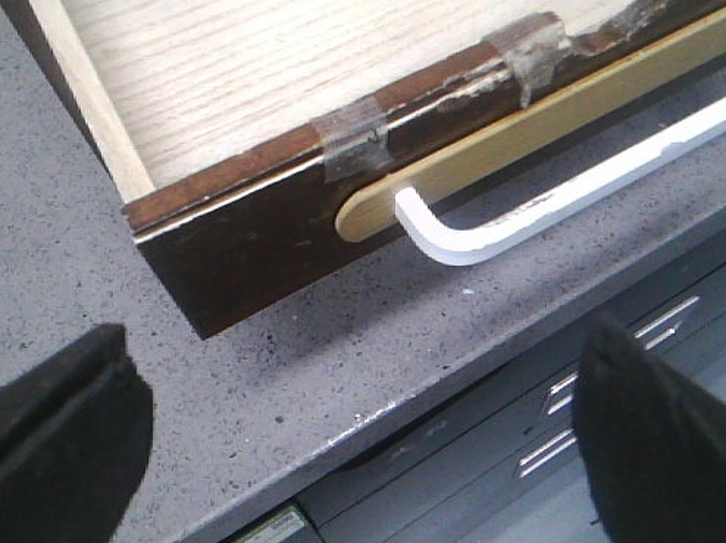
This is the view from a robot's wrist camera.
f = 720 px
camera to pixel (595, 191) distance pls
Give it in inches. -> Roughly 8.9 in from the viewpoint.
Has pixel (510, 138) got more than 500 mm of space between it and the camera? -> No.
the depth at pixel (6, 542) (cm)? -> Looks like 7.7 cm.
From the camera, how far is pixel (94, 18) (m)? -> Roughly 0.319 m.
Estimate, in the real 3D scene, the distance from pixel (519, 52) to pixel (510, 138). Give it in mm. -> About 33 mm apart.
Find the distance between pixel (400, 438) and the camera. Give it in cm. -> It's about 45.9 cm away.
